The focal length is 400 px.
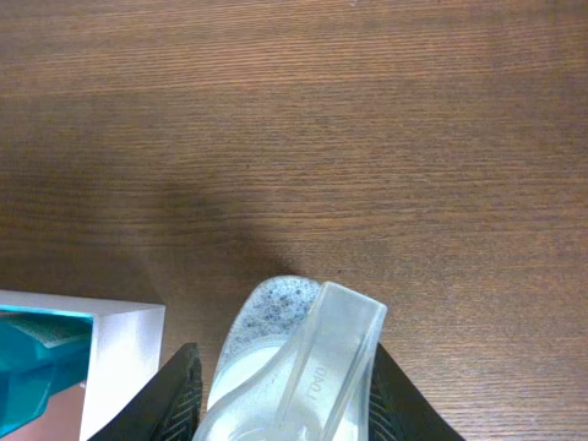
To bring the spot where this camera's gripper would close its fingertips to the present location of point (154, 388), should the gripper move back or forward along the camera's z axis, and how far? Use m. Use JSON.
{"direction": "back", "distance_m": 0.026}

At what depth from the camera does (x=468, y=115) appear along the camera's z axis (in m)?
0.265

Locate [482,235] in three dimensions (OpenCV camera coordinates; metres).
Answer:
(0.114, 0.009, 0.252)

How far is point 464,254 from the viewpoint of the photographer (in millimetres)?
250

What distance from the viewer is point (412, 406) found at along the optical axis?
2.62 inches

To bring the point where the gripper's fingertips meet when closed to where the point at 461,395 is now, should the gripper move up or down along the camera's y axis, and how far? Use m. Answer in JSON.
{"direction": "down", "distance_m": 0.066}

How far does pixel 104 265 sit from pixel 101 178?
0.185 ft

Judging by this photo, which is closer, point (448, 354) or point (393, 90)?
point (448, 354)

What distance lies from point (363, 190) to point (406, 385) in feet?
0.617

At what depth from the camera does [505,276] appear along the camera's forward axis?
24.8 cm

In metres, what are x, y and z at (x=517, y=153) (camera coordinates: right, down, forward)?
(0.141, -0.042, 0.262)

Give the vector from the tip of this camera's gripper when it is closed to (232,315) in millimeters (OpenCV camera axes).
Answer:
(-30, 23, 144)

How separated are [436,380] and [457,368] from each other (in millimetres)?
14

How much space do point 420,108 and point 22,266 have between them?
274 mm

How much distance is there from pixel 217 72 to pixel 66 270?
0.528 ft

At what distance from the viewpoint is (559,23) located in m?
0.279

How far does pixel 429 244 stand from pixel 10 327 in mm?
218

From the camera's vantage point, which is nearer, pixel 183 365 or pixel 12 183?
pixel 183 365

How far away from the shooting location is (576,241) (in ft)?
0.833

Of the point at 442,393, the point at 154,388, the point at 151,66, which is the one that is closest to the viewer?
the point at 154,388

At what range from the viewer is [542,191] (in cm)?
25.8

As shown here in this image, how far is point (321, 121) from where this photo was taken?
260 mm

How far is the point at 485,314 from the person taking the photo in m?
0.244

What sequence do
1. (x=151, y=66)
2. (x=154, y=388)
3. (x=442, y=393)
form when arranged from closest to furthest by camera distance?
(x=154, y=388) < (x=442, y=393) < (x=151, y=66)

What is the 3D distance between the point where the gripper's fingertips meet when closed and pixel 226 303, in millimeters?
149

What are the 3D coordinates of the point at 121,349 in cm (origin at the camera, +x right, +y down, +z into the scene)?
(-7.6, 5.7, 16.9)
